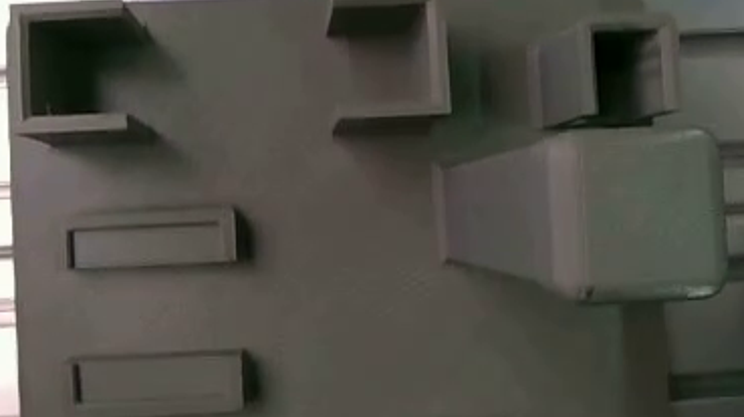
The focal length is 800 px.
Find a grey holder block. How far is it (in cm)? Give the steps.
Location: (620, 71)
Endpoints: (528, 73), (677, 68)
Span in pixels = √((677 − 528)² + (73 − 68)²) = 149 px
Real span ≈ 4.8 cm
Distance from the camera = focal length × real span ÷ span in pixels = 800 × 4.8 ÷ 149 = 25.8 cm
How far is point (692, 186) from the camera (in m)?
0.130
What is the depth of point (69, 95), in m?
0.263
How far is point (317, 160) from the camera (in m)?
0.266
